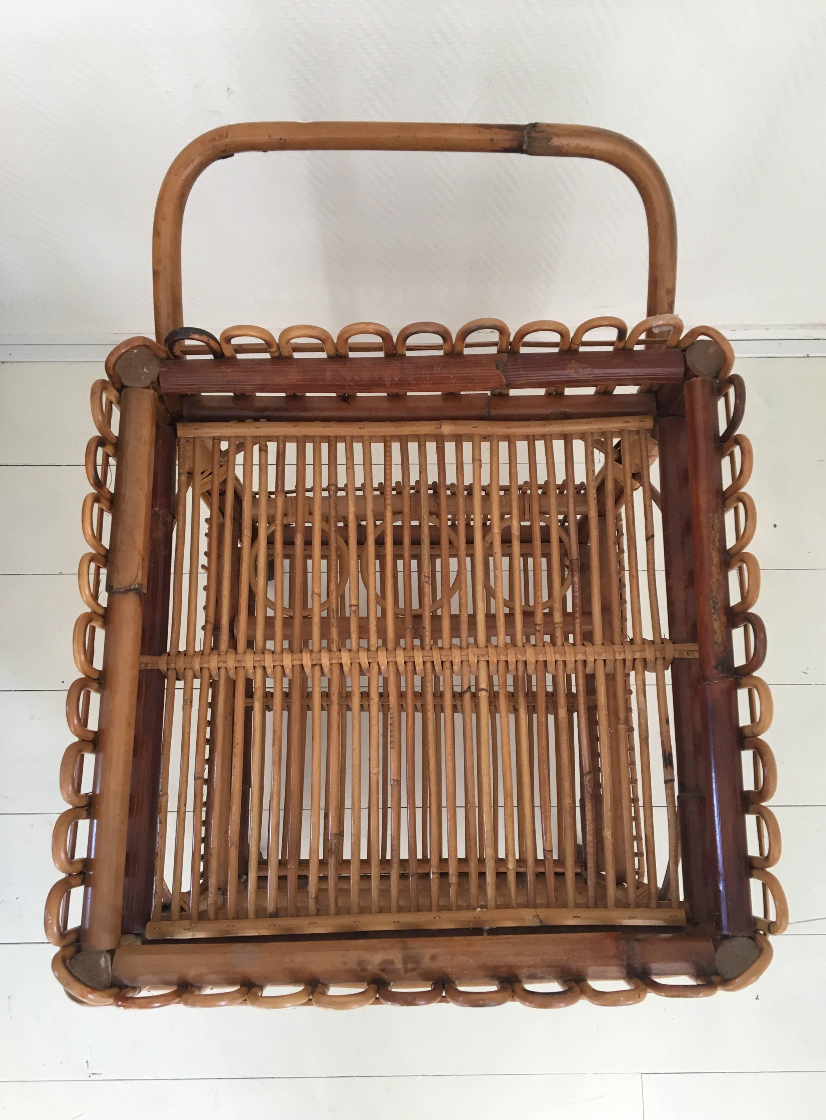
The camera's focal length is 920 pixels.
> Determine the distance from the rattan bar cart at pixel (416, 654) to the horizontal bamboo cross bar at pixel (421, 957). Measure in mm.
Looks like 226 mm.
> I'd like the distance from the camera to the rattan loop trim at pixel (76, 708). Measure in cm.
Approximately 68.0 cm.
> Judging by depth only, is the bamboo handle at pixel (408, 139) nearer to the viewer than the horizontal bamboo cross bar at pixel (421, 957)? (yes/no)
No
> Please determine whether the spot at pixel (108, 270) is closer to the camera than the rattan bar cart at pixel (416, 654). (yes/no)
No
